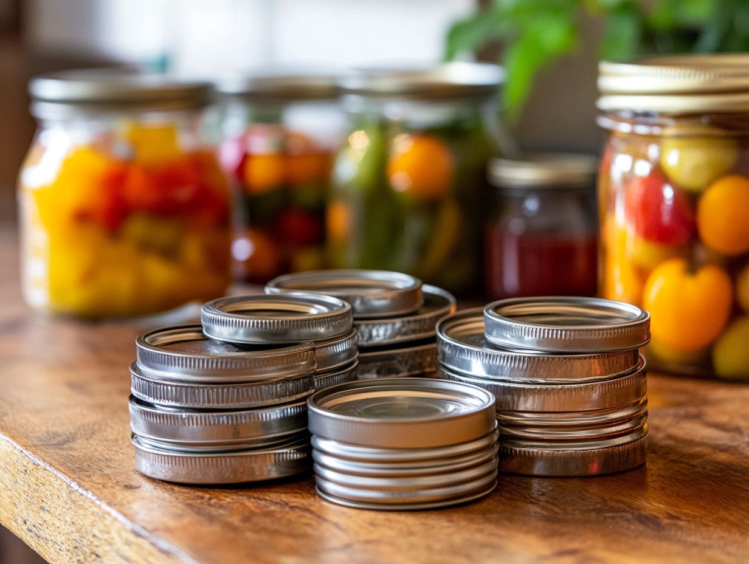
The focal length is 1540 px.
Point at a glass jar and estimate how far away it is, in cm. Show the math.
Position in the image: (122, 197)
Edge pixels: (110, 71), (131, 313)
Span in pixels = √((131 - 110)² + (313 - 71)²) = 243 px
True span ≈ 13.3 cm
Distance from the camera = focal length · true span / span in pixels = 1540 · 13.3 / 243 = 84.3 cm
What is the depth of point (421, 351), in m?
0.661
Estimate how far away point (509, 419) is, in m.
0.595
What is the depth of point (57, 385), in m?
0.728
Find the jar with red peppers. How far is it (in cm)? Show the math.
Position in the image: (279, 168)
Edge pixels: (273, 276), (283, 74)
Span in pixels = √((283 - 273)² + (276 - 74)²) = 202 px
True span ≈ 12.2 cm
Distance from the camera = focal length · true span / span in pixels = 1540 · 12.2 / 202 = 93.0 cm
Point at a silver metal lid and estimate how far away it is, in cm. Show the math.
Position in the image: (560, 392)
Edge pixels: (439, 376), (645, 392)
Span in pixels = √((645 - 439)² + (392 - 376)²) = 207 px
True span ≈ 8.0 cm
Distance from the camera = focal length · true span / span in pixels = 1540 · 8.0 / 207 = 59.5 cm
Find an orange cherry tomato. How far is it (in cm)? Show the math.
Position in the image: (687, 304)
Edge pixels: (678, 350), (686, 261)
Span in pixels = √((686 - 678)² + (350 - 261)²) = 89 px
True span ≈ 4.0 cm
Distance from the camera = focal length · true span / span in pixels = 1540 · 4.0 / 89 = 69.2 cm
